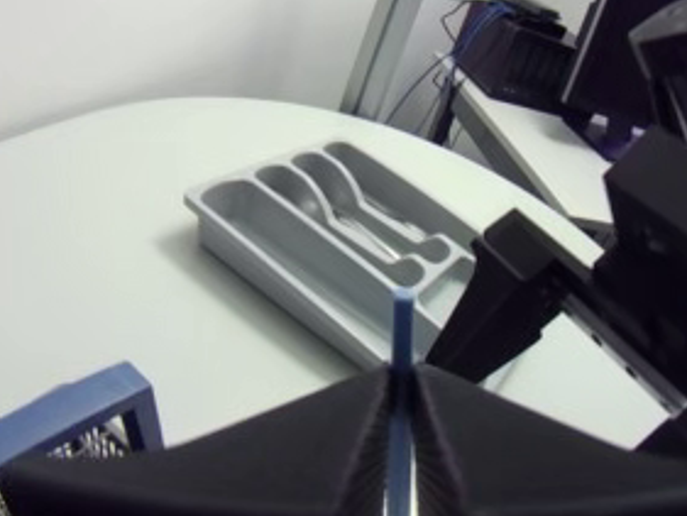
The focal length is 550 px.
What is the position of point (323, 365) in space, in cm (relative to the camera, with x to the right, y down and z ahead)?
(-1.9, 10.0, 50.8)

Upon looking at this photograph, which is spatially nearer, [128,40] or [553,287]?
[553,287]

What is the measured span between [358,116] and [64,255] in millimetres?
631

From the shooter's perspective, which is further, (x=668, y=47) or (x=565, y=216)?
(x=565, y=216)

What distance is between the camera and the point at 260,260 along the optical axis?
0.516 metres

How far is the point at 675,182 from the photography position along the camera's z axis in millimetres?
140

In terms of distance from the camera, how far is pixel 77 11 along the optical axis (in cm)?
63.3

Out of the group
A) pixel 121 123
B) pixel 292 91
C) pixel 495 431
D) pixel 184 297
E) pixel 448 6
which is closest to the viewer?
pixel 495 431

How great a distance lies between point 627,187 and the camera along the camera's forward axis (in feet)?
0.496

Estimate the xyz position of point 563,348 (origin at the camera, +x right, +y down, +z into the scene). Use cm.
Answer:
(26.1, 11.1, 62.1)

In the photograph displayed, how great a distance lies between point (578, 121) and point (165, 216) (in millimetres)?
1164

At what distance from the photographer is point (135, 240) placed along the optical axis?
56.4 centimetres

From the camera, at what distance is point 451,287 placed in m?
0.632

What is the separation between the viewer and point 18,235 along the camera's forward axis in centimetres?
51.2

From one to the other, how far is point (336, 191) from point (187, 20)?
0.404 meters

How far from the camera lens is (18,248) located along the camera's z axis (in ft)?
1.643

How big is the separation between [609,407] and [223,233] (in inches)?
18.11

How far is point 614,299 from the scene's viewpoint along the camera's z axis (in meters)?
0.184

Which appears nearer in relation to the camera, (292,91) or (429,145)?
(429,145)

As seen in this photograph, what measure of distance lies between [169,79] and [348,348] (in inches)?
23.72

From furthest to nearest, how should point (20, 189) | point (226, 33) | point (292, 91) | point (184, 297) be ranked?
point (292, 91)
point (226, 33)
point (20, 189)
point (184, 297)

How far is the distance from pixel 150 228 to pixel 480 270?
0.458m

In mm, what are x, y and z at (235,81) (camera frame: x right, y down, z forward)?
(-213, -337, 1020)
